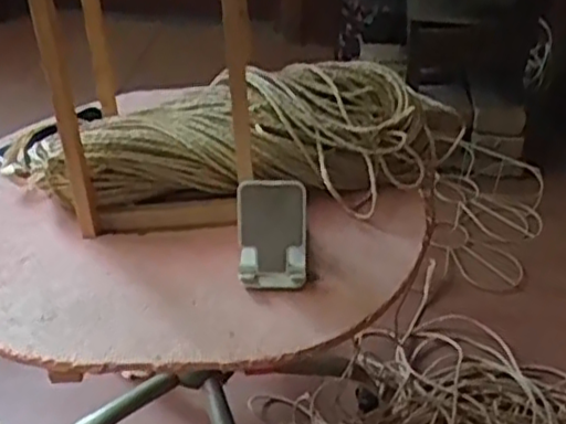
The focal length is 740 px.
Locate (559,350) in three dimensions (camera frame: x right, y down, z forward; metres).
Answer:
(0.469, 0.235, 1.235)

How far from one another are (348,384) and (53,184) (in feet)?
1.663

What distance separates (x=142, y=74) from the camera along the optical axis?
1641 millimetres

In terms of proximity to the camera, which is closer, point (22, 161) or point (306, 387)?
point (22, 161)

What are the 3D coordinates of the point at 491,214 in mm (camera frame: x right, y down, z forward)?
(361, 5, 1268)

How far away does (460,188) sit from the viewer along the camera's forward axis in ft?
4.614

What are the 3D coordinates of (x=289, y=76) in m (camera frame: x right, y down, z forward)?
(0.007, -0.152, 0.833)

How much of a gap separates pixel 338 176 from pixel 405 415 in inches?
17.62

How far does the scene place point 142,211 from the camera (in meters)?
0.801

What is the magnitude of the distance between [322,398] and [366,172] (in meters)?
0.408

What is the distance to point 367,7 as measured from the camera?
153.5 centimetres

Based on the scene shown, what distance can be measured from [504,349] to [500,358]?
0.058ft

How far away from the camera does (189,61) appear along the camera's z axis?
1478 millimetres

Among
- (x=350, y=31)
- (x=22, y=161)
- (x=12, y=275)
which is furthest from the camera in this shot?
(x=350, y=31)

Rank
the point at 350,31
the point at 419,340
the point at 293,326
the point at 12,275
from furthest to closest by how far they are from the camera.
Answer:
the point at 350,31, the point at 419,340, the point at 12,275, the point at 293,326

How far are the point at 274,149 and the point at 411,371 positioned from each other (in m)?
0.486

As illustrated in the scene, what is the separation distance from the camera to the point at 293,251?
0.712m

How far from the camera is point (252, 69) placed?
0.828 meters

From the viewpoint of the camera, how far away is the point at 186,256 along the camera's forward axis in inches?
29.56

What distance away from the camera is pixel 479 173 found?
4.747 feet

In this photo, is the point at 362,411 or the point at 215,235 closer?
the point at 215,235

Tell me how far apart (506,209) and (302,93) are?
656 mm

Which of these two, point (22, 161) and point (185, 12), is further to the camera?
point (185, 12)
